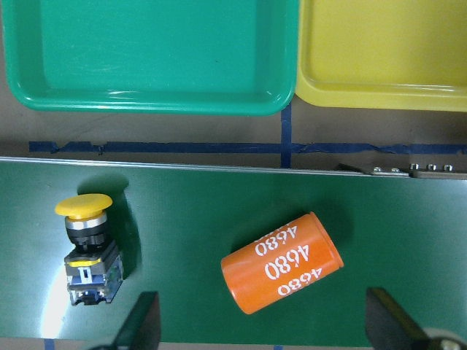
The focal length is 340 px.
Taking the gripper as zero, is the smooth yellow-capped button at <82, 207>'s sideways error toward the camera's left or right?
left
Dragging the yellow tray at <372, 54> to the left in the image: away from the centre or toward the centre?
toward the centre
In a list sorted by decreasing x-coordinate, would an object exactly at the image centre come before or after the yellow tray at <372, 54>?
after
